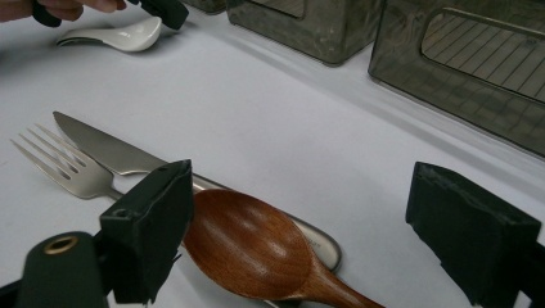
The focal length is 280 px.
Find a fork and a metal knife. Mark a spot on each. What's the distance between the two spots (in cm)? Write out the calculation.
Fork: pixel (85, 179), depth ≈ 17.3 cm
Metal knife: pixel (118, 155), depth ≈ 18.1 cm
Gap in the image plane ≈ 2.2 cm
Depth gap = 18.1 − 17.3 = 0.8 cm
Straight-line distance = √(gap in the image plane² + depth gap²) = √(2.2² + 0.8²) = 2.3 cm
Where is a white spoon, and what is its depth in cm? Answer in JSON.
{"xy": [133, 37], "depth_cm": 28.5}
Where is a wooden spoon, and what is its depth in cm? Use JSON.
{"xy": [248, 248], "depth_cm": 12.3}
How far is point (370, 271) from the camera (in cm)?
12.8
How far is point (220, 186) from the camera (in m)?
0.16
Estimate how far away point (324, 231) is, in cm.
14.2
